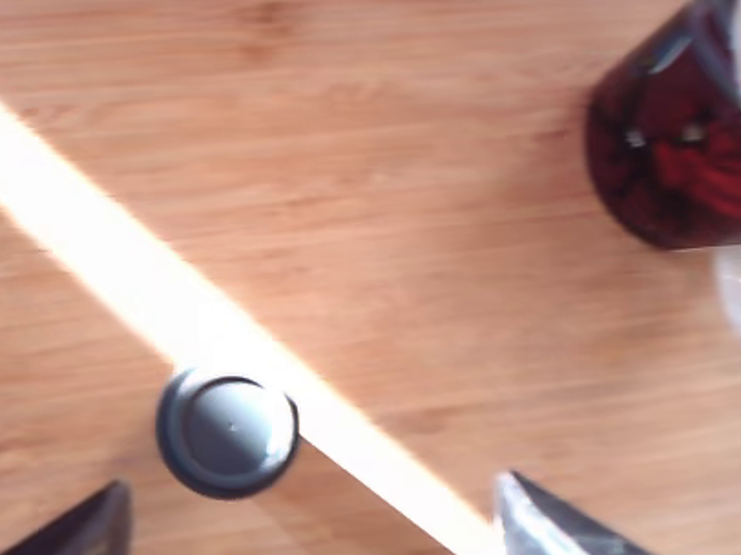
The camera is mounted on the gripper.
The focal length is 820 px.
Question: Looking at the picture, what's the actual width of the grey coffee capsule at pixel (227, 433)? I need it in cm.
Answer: Approx. 3.6 cm

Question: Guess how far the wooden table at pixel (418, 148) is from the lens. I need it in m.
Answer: Approx. 0.258 m

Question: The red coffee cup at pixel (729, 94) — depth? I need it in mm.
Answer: Approx. 197 mm

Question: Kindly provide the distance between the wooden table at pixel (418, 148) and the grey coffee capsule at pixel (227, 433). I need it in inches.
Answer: Approx. 4.5 in

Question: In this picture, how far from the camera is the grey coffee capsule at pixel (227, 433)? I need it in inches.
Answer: Approx. 7.9 in

